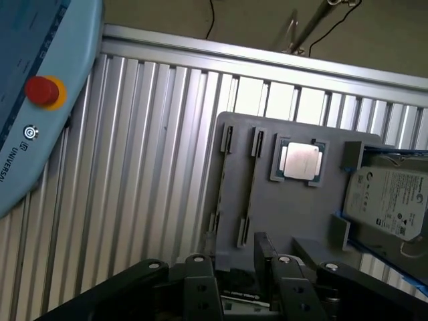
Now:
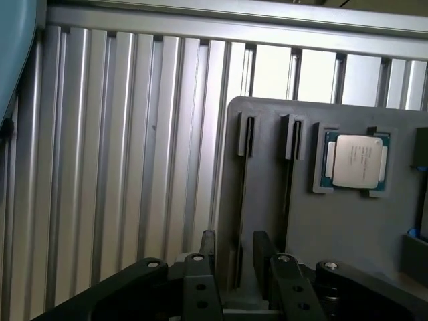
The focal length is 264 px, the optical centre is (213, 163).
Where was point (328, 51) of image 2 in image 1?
[289, 84]
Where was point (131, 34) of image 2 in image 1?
[154, 63]
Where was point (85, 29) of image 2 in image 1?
[123, 58]
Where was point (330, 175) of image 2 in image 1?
[282, 169]
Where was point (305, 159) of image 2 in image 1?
[267, 157]
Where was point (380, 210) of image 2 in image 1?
[317, 196]
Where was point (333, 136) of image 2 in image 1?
[286, 143]
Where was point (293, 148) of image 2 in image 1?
[256, 149]
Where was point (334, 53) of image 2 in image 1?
[292, 86]
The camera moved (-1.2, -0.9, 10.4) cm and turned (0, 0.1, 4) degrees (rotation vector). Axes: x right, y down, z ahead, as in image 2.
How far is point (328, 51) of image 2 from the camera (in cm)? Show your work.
Match in image 1: (289, 84)
Lens distortion: small
Without the rotation = (289, 84) rotated by (0, -0.1, -4) degrees = (283, 79)
Shift in x = 283 - 328 = -45 px
Pixels from centre = 283 - 213 = 70 px
Depth = (focal length * move right - pixels from centre * move ahead) / shift = (264 * (-1.2) - 70 * 10.4) / (-45) = (-316.8 - 728) / (-45) = -1044.8 / (-45) = 23.2 cm
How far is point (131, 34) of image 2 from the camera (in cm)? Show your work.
Match in image 1: (154, 63)
Lens distortion: small
Without the rotation = (154, 63) rotated by (0, -0.1, -4) degrees = (147, 67)
Shift in y = 67 - 34 = 33 px
Pixels from centre = 67 - 163 = -96 px
Depth = (focal length * move down - pixels from centre * move ahead) / shift = (264 * (-0.9) - (-96) * 10.4) / 33 = (-237.6 - (-998.4)) / 33 = 760.8 / 33 = 23.1 cm
